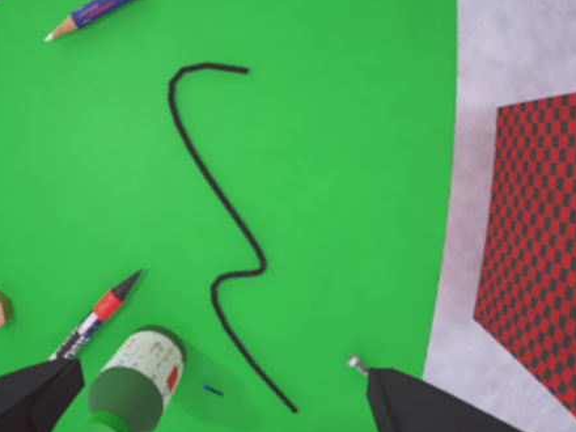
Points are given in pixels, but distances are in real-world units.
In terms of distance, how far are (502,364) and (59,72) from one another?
3.819 ft

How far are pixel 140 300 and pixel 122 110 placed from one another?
0.16 m

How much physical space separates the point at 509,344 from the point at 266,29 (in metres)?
0.79

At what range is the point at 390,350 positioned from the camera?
346 mm

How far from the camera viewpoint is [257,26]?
0.31 m

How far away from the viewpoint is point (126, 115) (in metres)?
0.32

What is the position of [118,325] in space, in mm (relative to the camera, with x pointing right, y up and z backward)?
(-151, -95, -344)

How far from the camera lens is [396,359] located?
0.35 m

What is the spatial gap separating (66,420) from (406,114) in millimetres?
440

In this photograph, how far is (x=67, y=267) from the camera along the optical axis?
336 millimetres

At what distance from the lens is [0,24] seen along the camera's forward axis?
0.30m

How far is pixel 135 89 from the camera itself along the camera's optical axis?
316mm

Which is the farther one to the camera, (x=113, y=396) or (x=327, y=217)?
(x=327, y=217)

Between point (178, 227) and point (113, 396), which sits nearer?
point (113, 396)

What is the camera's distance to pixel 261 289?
339 millimetres

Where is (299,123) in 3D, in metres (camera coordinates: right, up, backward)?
(0.009, 0.071, -0.320)
